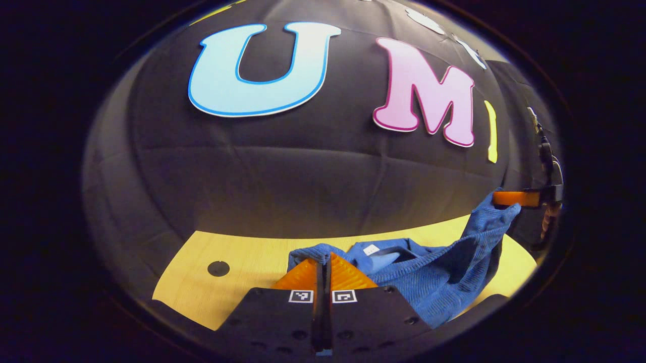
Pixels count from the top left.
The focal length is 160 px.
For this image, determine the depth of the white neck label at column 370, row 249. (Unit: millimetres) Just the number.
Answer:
364
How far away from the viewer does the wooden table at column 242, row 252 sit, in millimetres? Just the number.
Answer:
348
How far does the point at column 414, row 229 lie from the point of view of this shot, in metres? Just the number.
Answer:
0.465
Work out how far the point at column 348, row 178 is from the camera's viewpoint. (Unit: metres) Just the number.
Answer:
0.347
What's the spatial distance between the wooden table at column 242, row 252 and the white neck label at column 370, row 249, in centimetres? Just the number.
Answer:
32.9
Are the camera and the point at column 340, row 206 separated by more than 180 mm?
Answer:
Yes.
